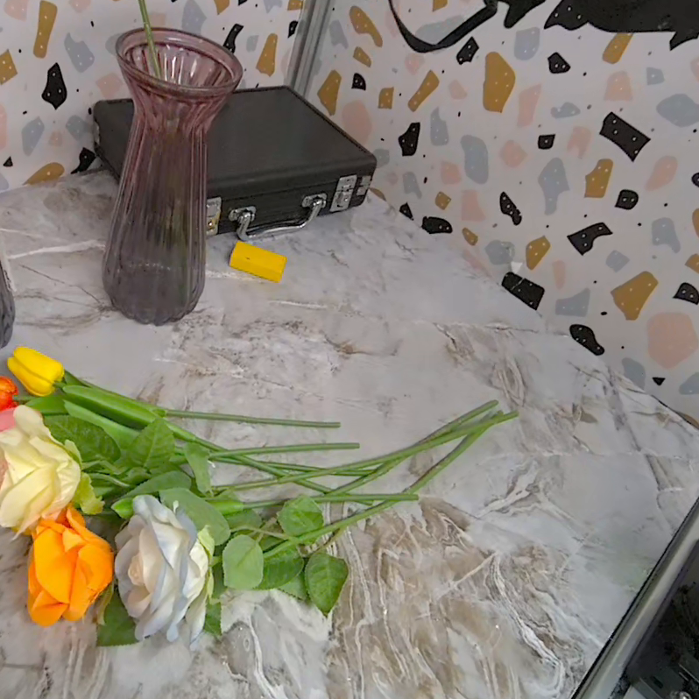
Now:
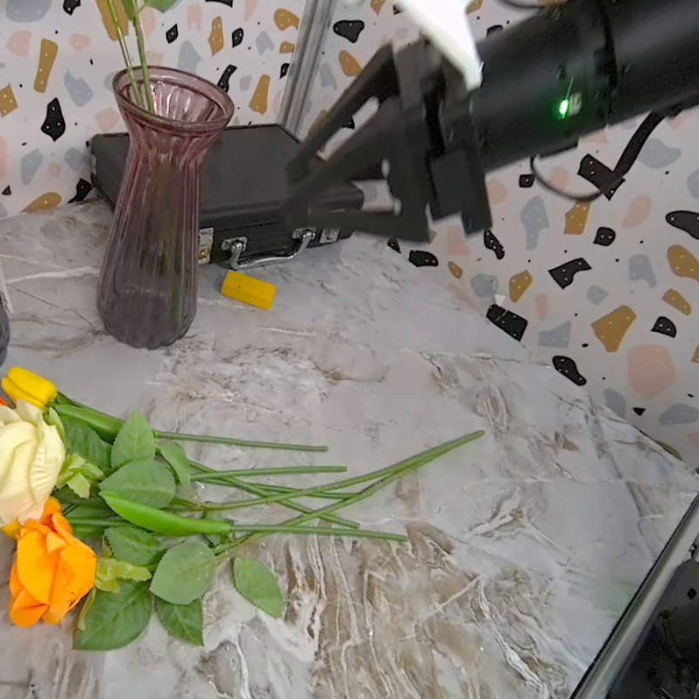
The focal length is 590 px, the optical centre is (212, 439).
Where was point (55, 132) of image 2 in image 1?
[56, 100]
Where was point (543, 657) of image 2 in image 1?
[559, 634]
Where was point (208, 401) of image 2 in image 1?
[218, 378]
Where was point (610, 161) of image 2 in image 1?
[634, 119]
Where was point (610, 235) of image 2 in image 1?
[632, 198]
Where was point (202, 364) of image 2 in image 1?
[211, 340]
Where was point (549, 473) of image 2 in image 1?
[566, 446]
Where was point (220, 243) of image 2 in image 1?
[228, 213]
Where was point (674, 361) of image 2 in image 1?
[697, 329]
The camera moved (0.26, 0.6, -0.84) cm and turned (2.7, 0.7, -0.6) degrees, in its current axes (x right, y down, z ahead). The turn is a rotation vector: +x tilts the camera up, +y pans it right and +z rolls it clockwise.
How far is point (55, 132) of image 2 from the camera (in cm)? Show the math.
In image 1: (56, 100)
Lens distortion: small, but non-square pixels can throw off triangulation
Estimated depth: about 71.0 cm
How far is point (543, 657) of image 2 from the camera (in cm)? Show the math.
In image 1: (559, 634)
Lens distortion: small, but non-square pixels can throw off triangulation
Estimated depth: about 47.0 cm
